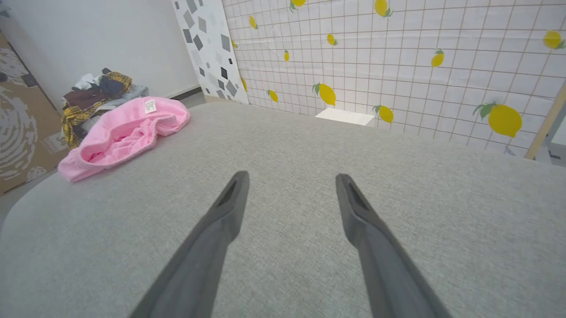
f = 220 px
(1) Would the lemon-print tiled wall at (398, 66) be farther from the viewpoint than the garment at (128, 127)? Answer yes or no.
Solution: Yes.
(2) Of the spot at (124, 256) and the spot at (505, 107), which is a longer way from the camera?
Solution: The spot at (505, 107).
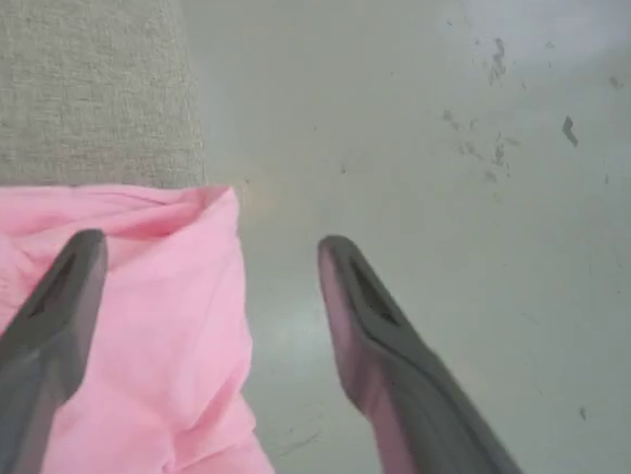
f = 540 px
(3) Of the spot at (629, 197) and the spot at (409, 61), which is a longer way from the camera?
Solution: The spot at (629, 197).
